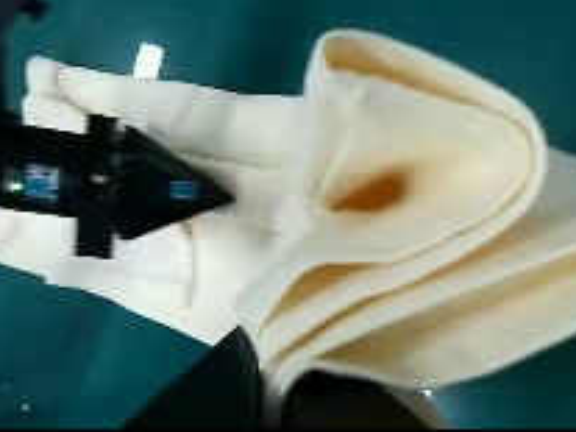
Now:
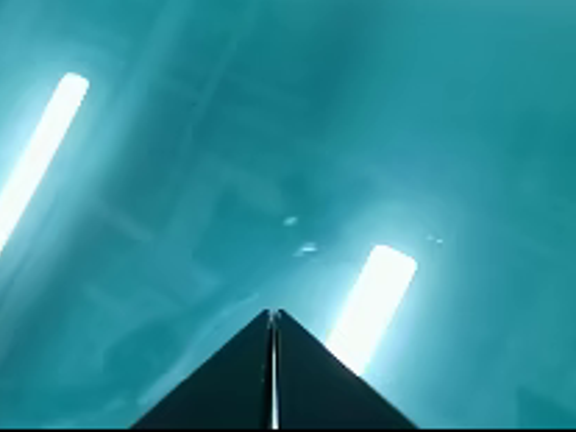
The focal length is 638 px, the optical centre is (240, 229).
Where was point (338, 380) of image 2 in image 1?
on the gripper
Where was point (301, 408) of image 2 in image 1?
on the gripper
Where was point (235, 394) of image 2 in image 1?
on the gripper
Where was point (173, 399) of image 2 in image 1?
on the gripper
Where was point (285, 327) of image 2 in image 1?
on the gripper
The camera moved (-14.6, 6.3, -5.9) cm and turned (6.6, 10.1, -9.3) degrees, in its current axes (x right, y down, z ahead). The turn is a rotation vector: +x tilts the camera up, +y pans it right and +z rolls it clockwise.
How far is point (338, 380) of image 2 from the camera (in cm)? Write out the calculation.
Same point in image 1: it moves with the camera, so can't triangulate
Estimated depth ≈ 12.2 cm
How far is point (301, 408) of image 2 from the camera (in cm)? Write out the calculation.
Same point in image 1: it moves with the camera, so can't triangulate
Estimated depth ≈ 11.2 cm
